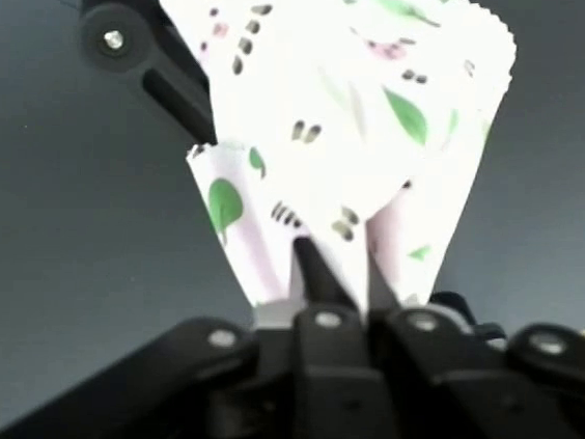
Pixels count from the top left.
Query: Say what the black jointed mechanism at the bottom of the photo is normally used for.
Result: gripping and holding objects
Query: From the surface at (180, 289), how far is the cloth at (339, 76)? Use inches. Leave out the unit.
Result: 17.4
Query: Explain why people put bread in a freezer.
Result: Freezing bread keeps it from going stale or mouldy for much longer.
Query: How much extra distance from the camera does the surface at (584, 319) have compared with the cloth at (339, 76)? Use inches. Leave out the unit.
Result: 20.0
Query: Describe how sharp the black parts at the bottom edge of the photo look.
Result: They look blurry and out of focus.
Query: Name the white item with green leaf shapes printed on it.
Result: a patterned cloth
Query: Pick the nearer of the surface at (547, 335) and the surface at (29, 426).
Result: surface at (29, 426)
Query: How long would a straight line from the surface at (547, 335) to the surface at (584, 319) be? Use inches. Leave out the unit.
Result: 23.3
